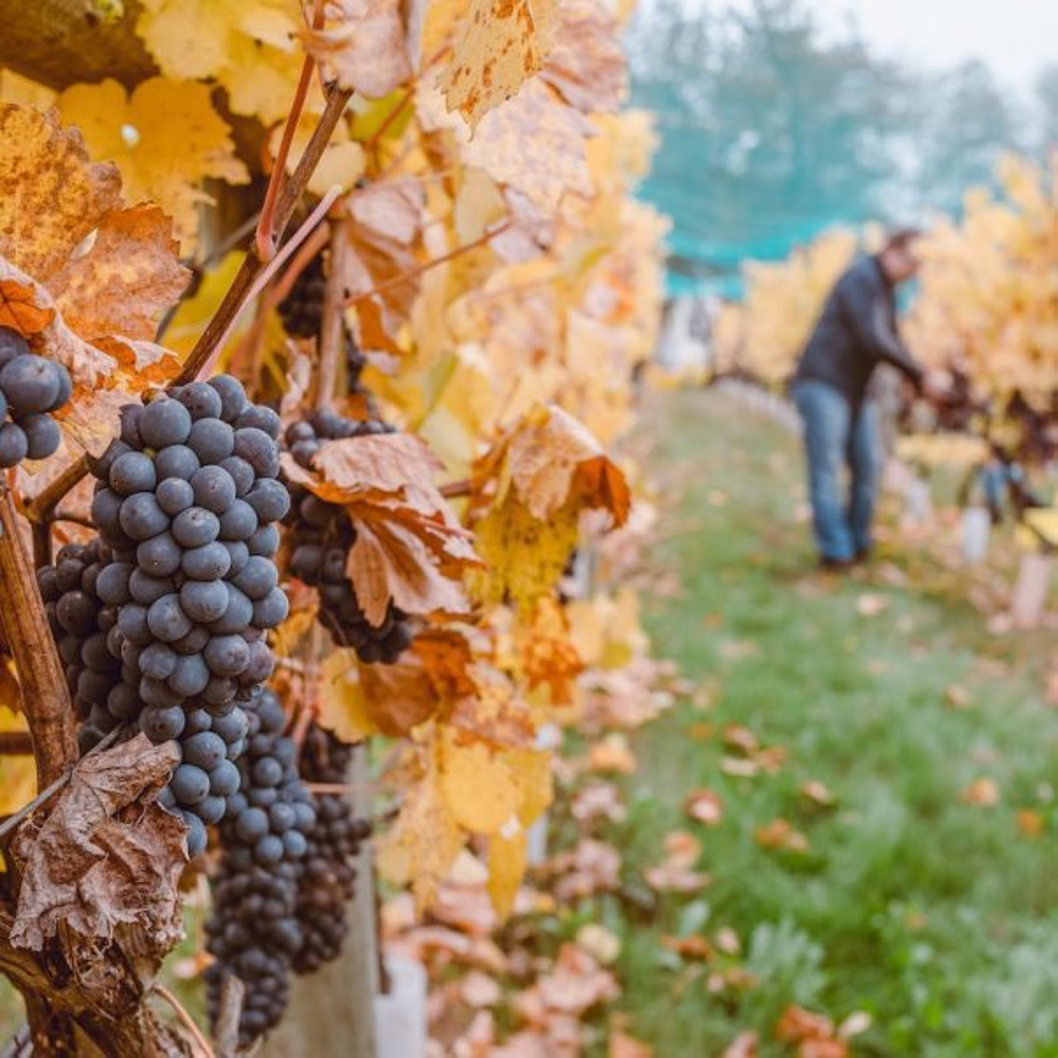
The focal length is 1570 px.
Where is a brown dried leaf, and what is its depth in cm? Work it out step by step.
Location: (106, 853)
Endpoints: (37, 949), (162, 744)
Span in the image = √((162 - 37)² + (949 - 744)²) = 240 px
Real span ≈ 8.7 cm
Depth = focal length × real span / span in the image = 1570 × 8.7 / 240 = 56.9 cm
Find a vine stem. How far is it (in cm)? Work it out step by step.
Location: (280, 227)
Endpoints: (185, 382), (347, 90)
Span in the image = √((347 - 185)² + (382 - 90)²) = 334 px
Real span ≈ 12.5 cm
Depth = focal length × real span / span in the image = 1570 × 12.5 / 334 = 58.8 cm
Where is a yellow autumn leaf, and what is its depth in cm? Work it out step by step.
Location: (157, 143)
Endpoints: (74, 85), (239, 183)
Span in the image = √((239 - 74)² + (183 - 85)²) = 192 px
Real span ≈ 9.8 cm
Depth = focal length × real span / span in the image = 1570 × 9.8 / 192 = 80.1 cm
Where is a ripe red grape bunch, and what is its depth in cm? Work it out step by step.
Location: (190, 580)
Endpoints: (190, 851), (197, 384)
Span in the image = √((197 - 190)² + (851 - 384)²) = 467 px
Real span ≈ 16.6 cm
Depth = focal length × real span / span in the image = 1570 × 16.6 / 467 = 55.8 cm
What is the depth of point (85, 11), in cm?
76.4
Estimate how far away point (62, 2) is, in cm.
75.0
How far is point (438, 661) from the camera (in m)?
0.858
